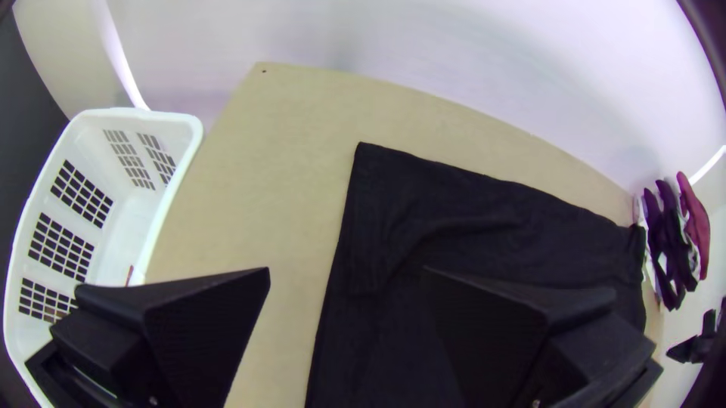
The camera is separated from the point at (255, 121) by 31.4 centimetres.
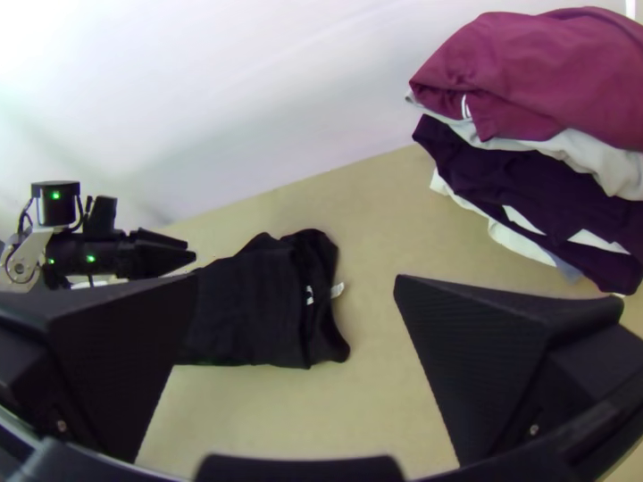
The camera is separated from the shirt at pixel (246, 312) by 46.7 centimetres.
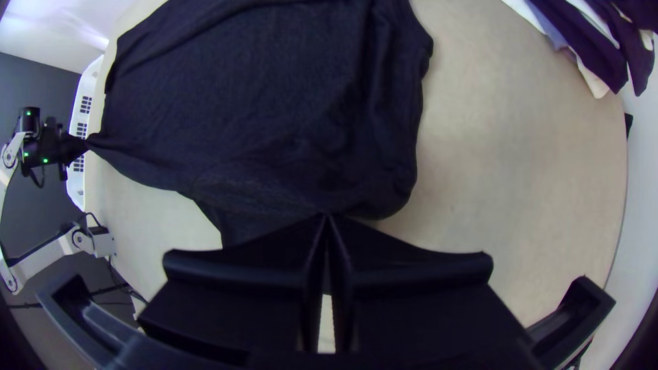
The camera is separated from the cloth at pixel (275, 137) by 21.8 centimetres.
